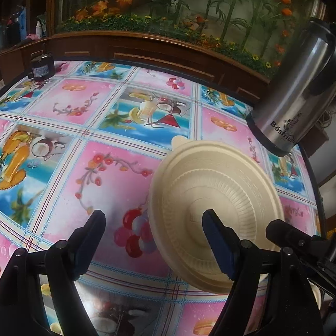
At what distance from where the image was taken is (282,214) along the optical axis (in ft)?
0.441

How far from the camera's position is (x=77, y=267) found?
5.8cm

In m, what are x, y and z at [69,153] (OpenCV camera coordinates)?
(-0.114, -0.017, 0.160)

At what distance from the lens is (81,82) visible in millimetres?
246

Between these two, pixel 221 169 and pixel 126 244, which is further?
pixel 221 169

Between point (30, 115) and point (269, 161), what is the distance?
41.9cm

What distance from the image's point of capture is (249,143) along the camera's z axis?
0.259 m

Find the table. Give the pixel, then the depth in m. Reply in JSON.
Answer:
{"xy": [45, 181], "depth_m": 0.134}

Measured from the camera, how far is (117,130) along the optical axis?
0.645 ft

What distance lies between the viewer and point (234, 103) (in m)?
0.335

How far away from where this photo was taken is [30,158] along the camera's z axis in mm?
141

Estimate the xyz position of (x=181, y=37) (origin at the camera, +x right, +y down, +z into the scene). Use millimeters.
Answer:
(108, -800, 734)

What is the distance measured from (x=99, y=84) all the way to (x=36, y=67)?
0.558 ft

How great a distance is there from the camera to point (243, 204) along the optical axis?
0.574ft

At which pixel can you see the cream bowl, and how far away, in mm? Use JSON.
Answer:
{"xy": [215, 204], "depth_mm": 174}

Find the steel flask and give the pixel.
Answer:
[301,88]

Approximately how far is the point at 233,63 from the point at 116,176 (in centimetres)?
101.9

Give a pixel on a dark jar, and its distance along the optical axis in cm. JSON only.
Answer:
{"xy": [42, 67], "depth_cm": 21.0}

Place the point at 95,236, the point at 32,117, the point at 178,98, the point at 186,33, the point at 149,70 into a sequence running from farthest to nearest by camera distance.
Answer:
the point at 186,33 > the point at 149,70 > the point at 178,98 > the point at 32,117 > the point at 95,236

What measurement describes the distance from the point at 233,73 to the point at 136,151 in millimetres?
992

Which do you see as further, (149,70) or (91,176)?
(149,70)
